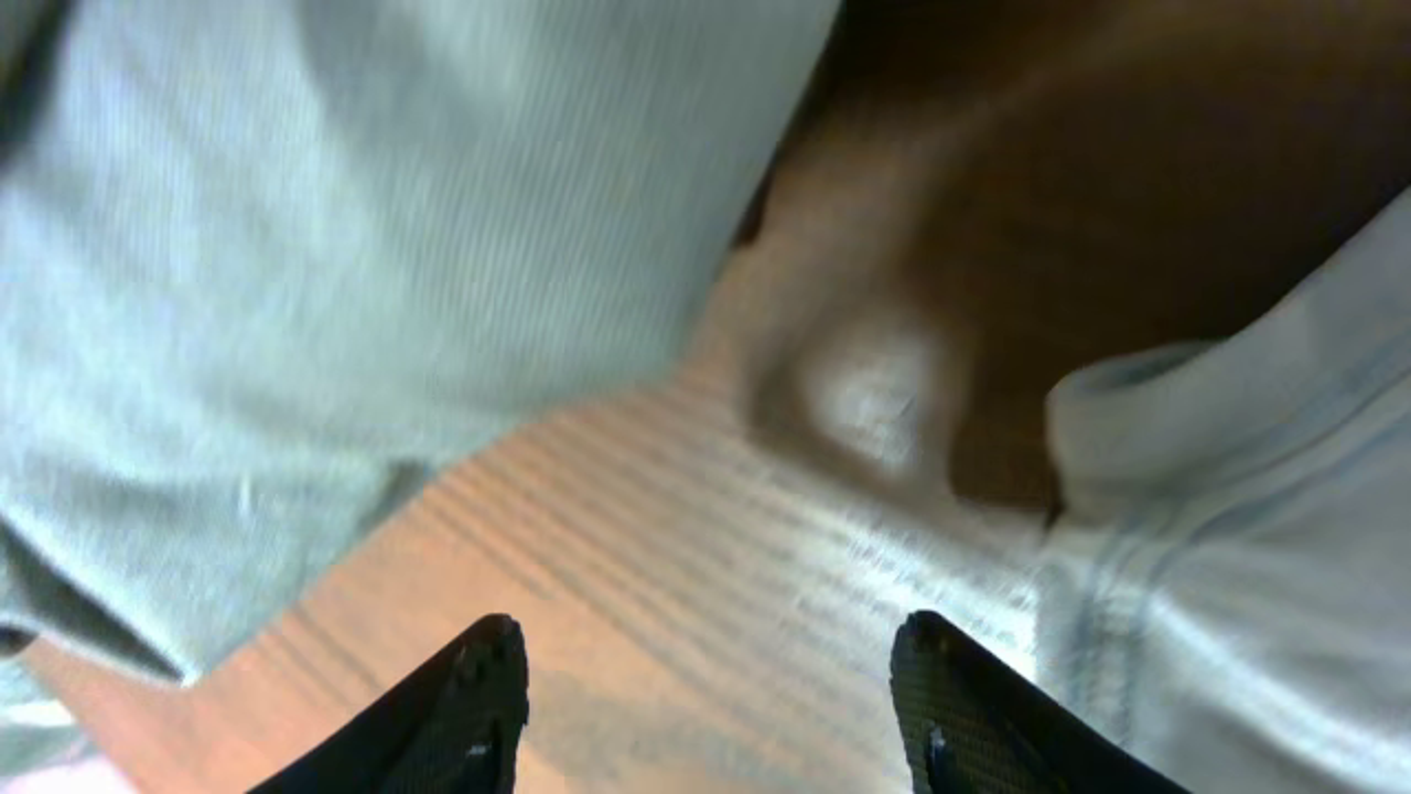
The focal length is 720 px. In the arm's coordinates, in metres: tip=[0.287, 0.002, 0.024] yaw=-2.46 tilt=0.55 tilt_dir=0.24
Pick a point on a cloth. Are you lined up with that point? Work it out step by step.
Cloth: pixel (1226, 616)
Going straight down, the gripper lands at: (810, 543)
Error right in the image ≈ 0.061 m
Error up in the image ≈ 0.005 m, ignoring height (the point only appears below the landing spot because of the viewpoint)
Image right, in the arm's axes = (cos(yaw), sin(yaw)) = (cos(-2.46), sin(-2.46)) = (-0.777, -0.630)
Image up, in the arm's axes = (-sin(yaw), cos(yaw)) = (0.630, -0.777)
Move = error right × image right + error up × image up = 0.061 × (-0.777, -0.630) + 0.005 × (0.630, -0.777) = (-0.044, -0.042) m
Target = tip + move = (0.287, 0.002) + (-0.044, -0.042) = (0.243, -0.040) m
Distance to move = √((-0.044)² + (-0.042)²) = 0.061 m
Lined up (within 0.02 m)? 0.061 ≥ 0.02, so no
